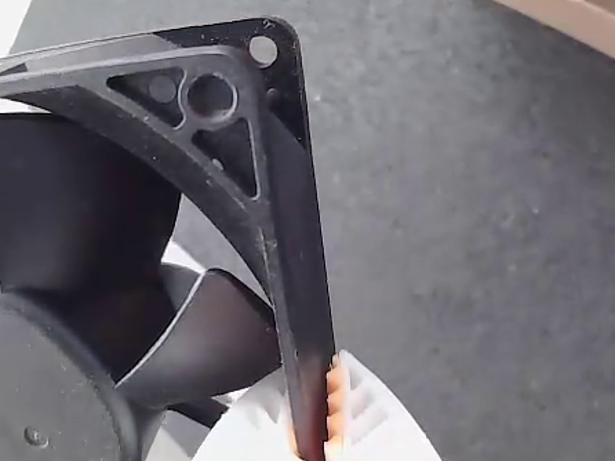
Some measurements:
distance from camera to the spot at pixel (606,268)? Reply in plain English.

The camera's distance to the spot at pixel (606,268) comes out to 12.3 inches.

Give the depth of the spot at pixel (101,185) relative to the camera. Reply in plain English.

In camera coordinates, the spot at pixel (101,185) has a depth of 5.0 inches.

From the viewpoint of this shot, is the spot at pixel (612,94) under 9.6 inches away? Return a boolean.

False

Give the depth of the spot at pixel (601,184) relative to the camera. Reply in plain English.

The distance between the lens and the spot at pixel (601,184) is 12.4 inches.

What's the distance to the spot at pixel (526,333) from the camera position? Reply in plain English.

The range from the camera to the spot at pixel (526,333) is 13.1 inches.

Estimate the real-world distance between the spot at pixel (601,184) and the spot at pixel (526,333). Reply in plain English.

Between the spot at pixel (601,184) and the spot at pixel (526,333), the distance is 3.0 inches.

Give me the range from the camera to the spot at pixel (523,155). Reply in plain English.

From where the picture was taken, the spot at pixel (523,155) is about 13.4 inches away.

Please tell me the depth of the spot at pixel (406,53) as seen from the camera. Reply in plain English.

The depth of the spot at pixel (406,53) is 14.9 inches.

